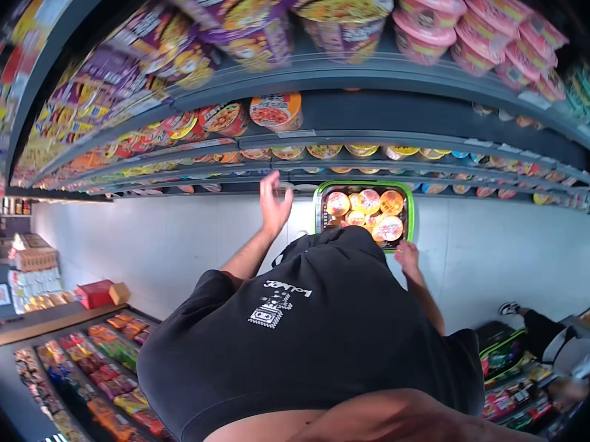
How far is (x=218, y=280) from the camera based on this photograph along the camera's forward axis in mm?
419

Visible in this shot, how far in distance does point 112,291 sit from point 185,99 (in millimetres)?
2755

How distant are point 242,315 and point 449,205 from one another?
5.400 feet

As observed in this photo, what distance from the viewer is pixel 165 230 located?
1913mm

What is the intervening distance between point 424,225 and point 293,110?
1377 millimetres

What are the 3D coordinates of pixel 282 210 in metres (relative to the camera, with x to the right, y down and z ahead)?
(-0.032, -0.028, 0.586)

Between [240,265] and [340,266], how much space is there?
253mm

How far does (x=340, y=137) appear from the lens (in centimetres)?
57.3

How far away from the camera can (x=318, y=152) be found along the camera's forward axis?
78.4cm

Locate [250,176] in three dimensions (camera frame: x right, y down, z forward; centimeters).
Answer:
(-26.1, -26.2, 128.4)

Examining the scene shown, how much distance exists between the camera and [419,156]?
2.465 ft

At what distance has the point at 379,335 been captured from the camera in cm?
22.5

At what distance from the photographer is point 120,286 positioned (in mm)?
2082

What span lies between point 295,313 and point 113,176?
4.786 ft

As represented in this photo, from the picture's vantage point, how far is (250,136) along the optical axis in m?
0.647

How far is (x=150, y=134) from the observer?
1.947 ft

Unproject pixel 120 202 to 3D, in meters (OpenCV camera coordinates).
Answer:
(-2.146, -0.222, 2.165)
